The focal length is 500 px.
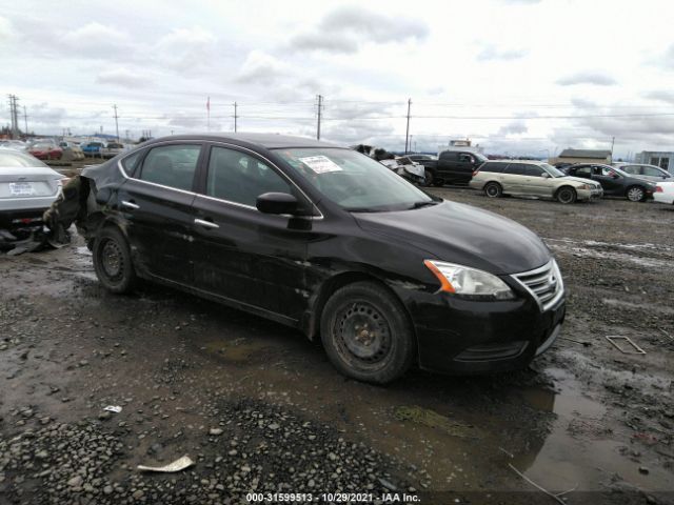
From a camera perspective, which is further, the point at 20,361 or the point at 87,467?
the point at 20,361

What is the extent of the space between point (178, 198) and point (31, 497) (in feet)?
8.47

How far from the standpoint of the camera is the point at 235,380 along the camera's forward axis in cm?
341

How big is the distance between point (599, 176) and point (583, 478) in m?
21.3

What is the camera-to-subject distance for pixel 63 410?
300cm

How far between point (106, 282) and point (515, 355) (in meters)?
4.02

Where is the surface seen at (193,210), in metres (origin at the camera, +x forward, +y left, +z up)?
(4.18, 1.20, 0.35)

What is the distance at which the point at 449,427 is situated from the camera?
2.96 meters

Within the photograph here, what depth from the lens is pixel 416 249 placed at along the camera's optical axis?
10.2 feet

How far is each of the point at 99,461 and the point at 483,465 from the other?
1981 mm

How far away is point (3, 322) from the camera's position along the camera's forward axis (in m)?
4.37

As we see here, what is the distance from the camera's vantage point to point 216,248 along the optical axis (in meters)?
4.02

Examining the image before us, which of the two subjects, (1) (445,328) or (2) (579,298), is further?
(2) (579,298)

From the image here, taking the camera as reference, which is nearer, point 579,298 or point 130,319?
point 130,319

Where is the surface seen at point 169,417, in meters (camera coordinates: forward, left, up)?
(2.96, 0.99, -0.98)

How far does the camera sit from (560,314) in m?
3.47

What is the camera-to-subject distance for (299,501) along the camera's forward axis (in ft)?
7.64

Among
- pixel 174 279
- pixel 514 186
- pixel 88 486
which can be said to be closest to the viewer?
pixel 88 486

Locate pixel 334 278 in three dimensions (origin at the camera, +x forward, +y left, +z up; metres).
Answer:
(3.39, 0.02, -0.18)

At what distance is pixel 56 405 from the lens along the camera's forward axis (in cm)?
305

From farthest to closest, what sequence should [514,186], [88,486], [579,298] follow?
[514,186]
[579,298]
[88,486]

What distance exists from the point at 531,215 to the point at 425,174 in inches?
427

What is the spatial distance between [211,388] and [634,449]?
8.39 ft
